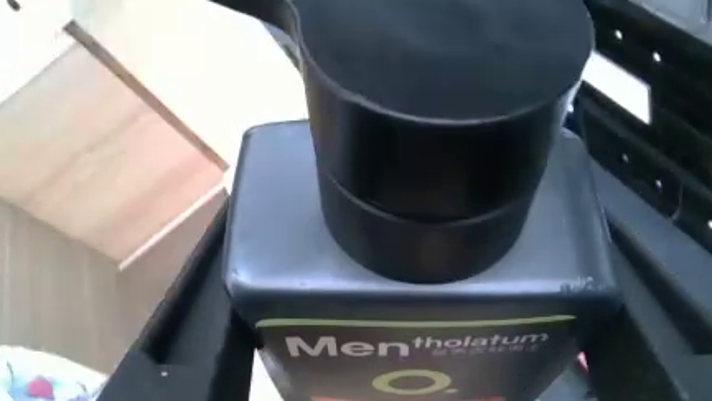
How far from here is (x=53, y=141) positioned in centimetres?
71.3

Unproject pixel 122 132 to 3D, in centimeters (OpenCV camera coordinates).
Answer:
(-32.5, -9.4, 74.3)

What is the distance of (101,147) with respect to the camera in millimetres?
742

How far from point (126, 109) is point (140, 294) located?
308 millimetres

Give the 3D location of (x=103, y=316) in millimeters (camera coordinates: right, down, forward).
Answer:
(-358, 163, 742)

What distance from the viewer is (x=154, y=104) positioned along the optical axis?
0.743m

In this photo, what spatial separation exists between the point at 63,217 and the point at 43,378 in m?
0.351

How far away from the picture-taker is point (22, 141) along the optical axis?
2.288 ft

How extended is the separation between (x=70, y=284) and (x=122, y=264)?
0.132m

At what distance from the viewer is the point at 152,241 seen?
859 millimetres

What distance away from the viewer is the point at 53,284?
701 mm

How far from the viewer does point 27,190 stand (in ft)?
2.411

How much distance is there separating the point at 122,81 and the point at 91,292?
30.0cm

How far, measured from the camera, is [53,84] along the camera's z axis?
678mm

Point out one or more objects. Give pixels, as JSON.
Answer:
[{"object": "wide black cap", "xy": [429, 111]}]
